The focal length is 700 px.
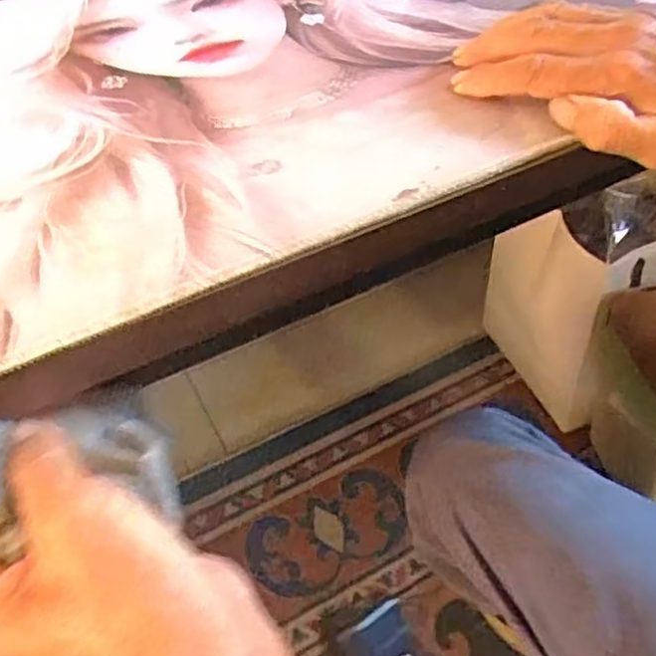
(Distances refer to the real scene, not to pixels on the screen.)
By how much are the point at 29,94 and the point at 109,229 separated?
6.34 inches

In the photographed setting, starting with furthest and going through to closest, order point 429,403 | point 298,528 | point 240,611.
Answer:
point 429,403 > point 298,528 > point 240,611

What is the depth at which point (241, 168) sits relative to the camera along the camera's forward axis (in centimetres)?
34.8

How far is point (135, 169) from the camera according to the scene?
351mm

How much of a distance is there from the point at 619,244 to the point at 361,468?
1.638ft

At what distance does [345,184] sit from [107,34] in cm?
25.1

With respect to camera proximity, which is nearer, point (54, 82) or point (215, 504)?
point (54, 82)

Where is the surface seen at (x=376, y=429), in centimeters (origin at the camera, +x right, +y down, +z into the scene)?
(7.8, 16.0, 115.8)

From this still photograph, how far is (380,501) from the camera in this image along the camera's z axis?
107.9 centimetres

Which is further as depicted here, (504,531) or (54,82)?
(504,531)

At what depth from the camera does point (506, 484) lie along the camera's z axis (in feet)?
1.782

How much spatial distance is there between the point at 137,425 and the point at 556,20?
30.4 cm

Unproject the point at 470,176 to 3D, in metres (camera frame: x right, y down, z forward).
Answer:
(0.069, -0.073, 0.335)

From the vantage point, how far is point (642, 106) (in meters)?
0.342

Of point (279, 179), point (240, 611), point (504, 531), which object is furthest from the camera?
point (504, 531)

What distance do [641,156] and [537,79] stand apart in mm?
66

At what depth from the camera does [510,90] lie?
372 mm

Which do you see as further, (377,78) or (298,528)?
(298,528)

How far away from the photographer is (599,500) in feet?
1.759

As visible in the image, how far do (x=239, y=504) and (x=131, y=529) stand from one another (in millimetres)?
847

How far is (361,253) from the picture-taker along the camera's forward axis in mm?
335

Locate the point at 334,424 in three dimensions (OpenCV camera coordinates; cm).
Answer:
(1.1, 15.4, 116.8)

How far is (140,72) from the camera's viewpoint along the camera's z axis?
1.421 ft
